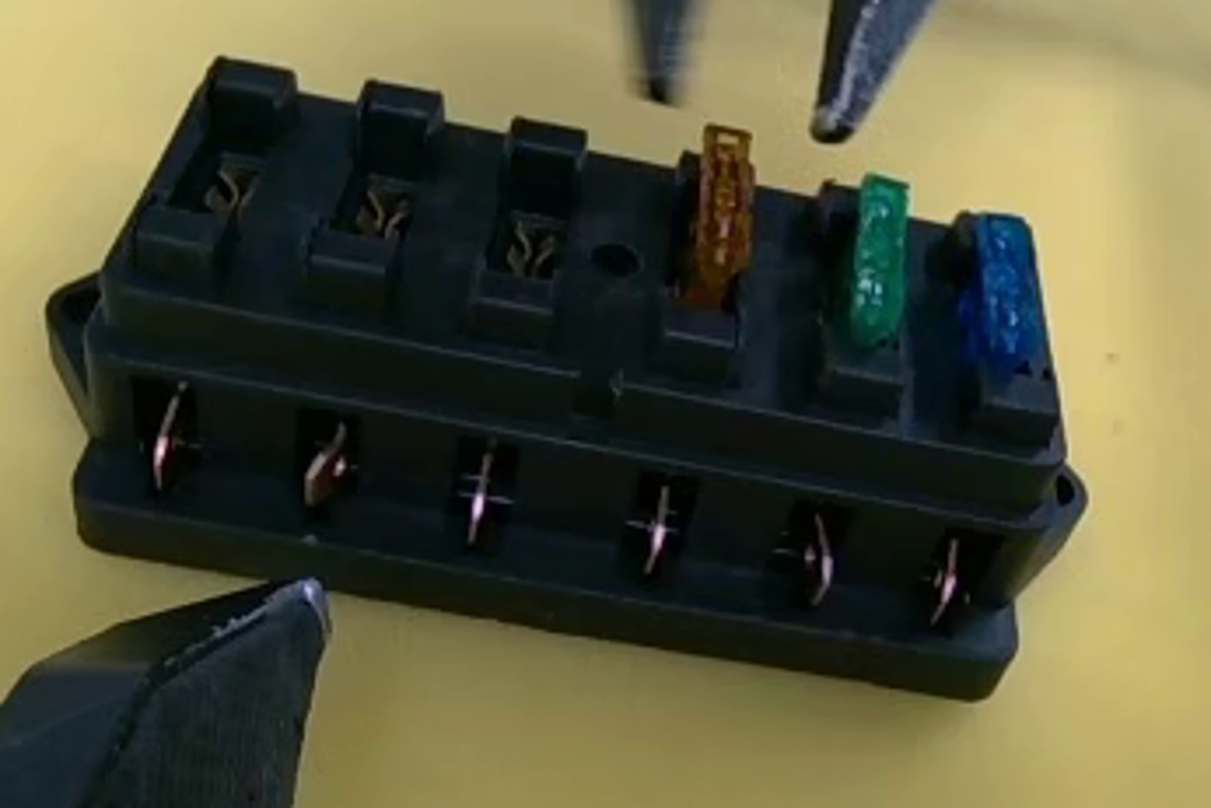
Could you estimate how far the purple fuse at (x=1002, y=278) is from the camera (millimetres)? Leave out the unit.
140
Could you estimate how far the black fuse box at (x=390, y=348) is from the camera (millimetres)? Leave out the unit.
125
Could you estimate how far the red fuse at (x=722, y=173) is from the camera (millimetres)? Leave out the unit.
137
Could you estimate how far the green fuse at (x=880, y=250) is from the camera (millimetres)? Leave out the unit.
137
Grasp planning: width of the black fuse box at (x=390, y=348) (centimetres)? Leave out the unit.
5
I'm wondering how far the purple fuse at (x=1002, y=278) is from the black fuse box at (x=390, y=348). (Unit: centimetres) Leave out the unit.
6
